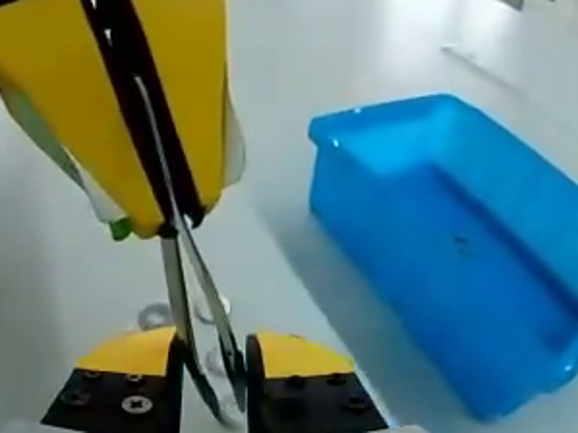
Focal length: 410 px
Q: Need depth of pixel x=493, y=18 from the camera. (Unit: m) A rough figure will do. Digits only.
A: 0.72
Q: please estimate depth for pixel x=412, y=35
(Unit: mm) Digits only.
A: 510
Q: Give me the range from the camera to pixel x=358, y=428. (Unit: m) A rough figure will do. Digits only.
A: 0.07
